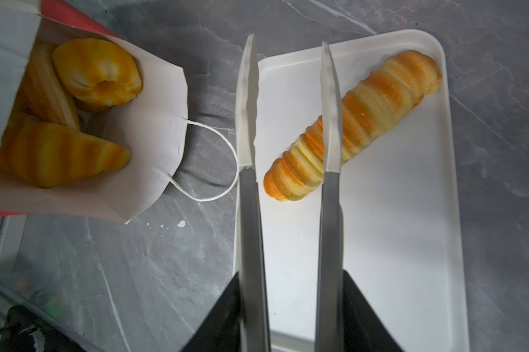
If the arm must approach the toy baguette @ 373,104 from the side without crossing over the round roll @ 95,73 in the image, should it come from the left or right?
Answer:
right
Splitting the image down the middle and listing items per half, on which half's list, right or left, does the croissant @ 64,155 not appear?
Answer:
right
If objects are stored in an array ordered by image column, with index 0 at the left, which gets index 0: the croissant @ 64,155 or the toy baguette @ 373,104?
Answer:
the croissant
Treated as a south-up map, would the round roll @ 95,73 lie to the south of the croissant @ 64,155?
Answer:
yes
